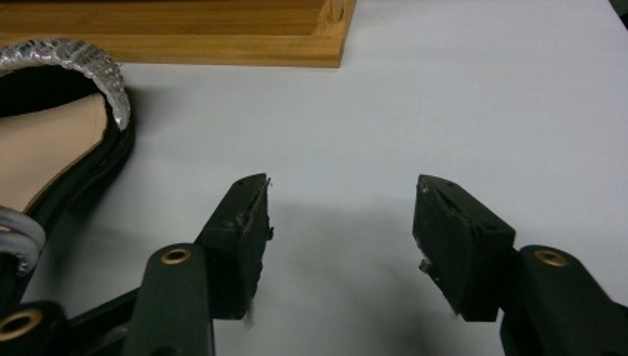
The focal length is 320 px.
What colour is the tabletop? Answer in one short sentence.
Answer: The tabletop is white.
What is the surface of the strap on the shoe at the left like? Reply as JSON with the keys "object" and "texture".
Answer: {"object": "shoe strap", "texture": "sparkly and bumpy"}
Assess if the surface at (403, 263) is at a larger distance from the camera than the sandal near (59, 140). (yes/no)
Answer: No.
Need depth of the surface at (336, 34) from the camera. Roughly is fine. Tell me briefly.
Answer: It's 8 inches away.
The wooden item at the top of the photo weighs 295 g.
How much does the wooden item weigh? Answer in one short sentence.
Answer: The wooden item weighs 295 g.
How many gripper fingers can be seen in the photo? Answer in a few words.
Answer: Two gripper fingers
